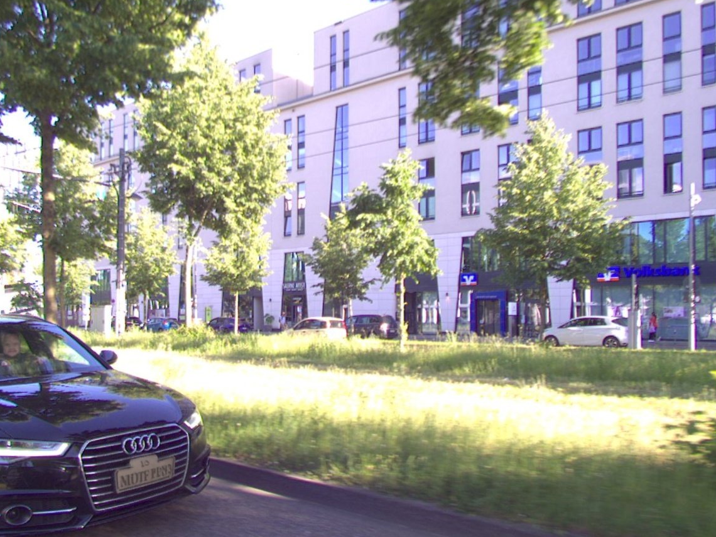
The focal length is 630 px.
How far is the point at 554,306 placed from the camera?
4163cm

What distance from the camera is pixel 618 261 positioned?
26.5 metres

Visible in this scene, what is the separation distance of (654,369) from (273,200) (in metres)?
15.5

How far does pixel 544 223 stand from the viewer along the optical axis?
92.2ft

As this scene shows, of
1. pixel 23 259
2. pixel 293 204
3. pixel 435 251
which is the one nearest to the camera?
pixel 435 251

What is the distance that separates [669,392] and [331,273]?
2261cm

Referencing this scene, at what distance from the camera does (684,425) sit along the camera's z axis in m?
7.75

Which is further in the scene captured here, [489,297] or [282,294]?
[282,294]

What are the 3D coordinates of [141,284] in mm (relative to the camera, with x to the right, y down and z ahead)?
(-15950, 1137, 44750)

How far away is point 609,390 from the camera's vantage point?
37.9 feet

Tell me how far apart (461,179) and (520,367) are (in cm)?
3304

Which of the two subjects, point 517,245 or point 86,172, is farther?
point 86,172

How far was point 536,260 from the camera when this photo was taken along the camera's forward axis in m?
30.8

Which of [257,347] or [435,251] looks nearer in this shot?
[435,251]

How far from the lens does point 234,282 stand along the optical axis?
39.3 metres

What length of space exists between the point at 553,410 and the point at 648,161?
1350 inches

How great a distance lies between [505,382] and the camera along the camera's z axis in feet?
41.8

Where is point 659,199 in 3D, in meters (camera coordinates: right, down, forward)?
(17.30, -3.84, 38.66)

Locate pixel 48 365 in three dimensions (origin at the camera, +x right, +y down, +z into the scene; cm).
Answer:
(-288, 88, 554)

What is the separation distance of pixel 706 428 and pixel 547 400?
271cm

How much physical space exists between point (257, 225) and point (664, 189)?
25.1 m

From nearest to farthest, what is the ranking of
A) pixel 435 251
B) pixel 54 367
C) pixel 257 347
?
pixel 54 367 → pixel 435 251 → pixel 257 347

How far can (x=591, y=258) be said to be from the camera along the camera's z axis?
27.8 meters
